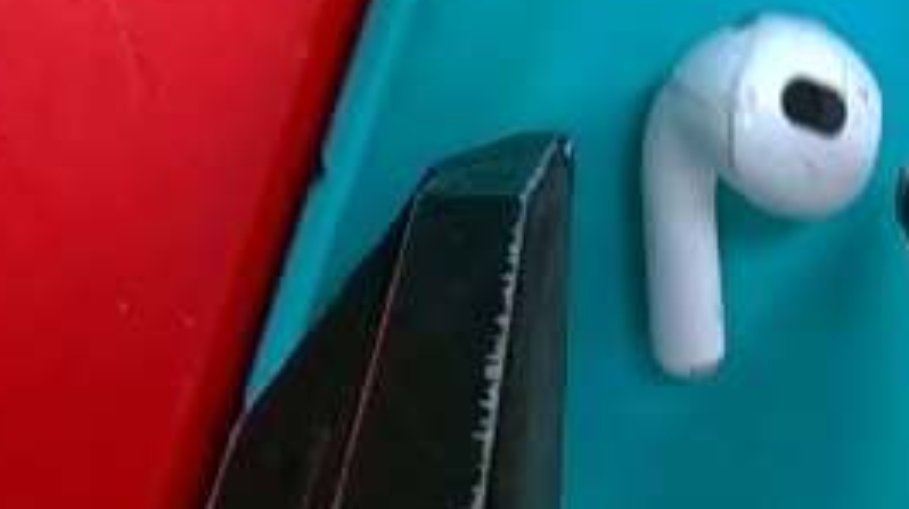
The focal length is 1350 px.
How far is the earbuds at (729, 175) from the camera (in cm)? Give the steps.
True size: about 2.4 cm
Edges: (645, 275), (842, 43)
Apparent size = sqrt((842 - 645)^2 + (275 - 43)^2) = 304 px
Depth = focal length * true size / apparent size = 1350 * 2.4 / 304 = 10.7 cm
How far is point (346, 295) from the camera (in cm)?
7.5
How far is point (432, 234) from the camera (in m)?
0.077
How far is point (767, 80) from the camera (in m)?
0.097
